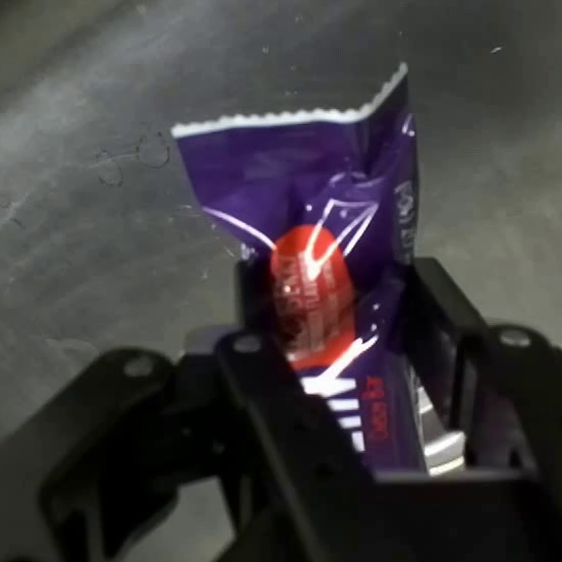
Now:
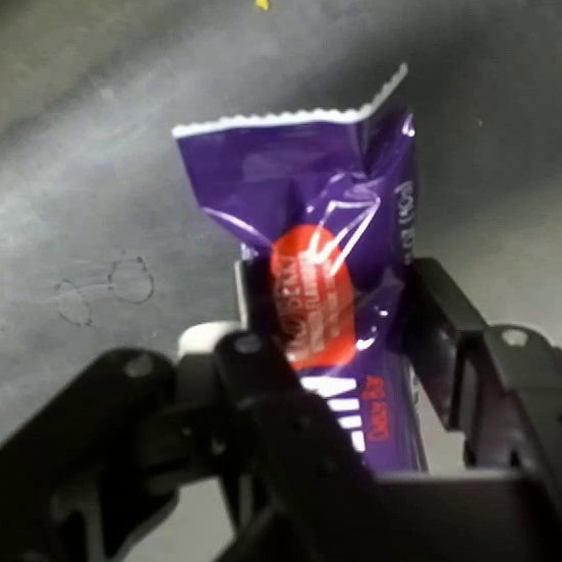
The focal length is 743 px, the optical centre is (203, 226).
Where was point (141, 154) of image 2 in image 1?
[164, 55]
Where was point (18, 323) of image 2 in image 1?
[67, 185]
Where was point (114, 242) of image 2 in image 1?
[142, 122]
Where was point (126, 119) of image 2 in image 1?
[155, 29]
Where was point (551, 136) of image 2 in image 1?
[447, 44]
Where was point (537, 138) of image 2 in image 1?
[438, 45]
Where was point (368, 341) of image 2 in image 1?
moved
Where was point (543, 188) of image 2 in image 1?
[442, 81]
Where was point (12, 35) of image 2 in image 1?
out of view
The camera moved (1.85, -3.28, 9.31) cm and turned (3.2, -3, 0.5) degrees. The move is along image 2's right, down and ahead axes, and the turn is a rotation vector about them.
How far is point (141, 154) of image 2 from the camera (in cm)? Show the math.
Same point in image 1: (164, 55)
Lens distortion: small
Corrected for the turn = (164, 55) rotated by (-3.2, 3, -0.5) degrees = (202, 99)
Shift in x = 202 - 141 = 61 px
Pixels from centre = 202 - 203 = -1 px
Depth = (focal length * move right - pixels from centre * move ahead) / shift = (743 * 1.85 - (-1) * 9.31) / 61 = (1374.55 - (-9.31)) / 61 = 1383.86 / 61 = 22.7 cm
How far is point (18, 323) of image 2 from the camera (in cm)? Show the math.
Same point in image 1: (67, 185)
Lens distortion: small
Corrected for the turn = (67, 185) rotated by (-3.2, 3, -0.5) degrees = (107, 228)
Shift in y = 228 - 323 = -95 px
Pixels from centre = 228 - 226 = 2 px
Depth = (focal length * move down - pixels from centre * move ahead) / shift = (743 * (-3.28) - 2 * 9.31) / (-95) = (-2437.04 - 18.62) / (-95) = -2455.66 / (-95) = 25.8 cm
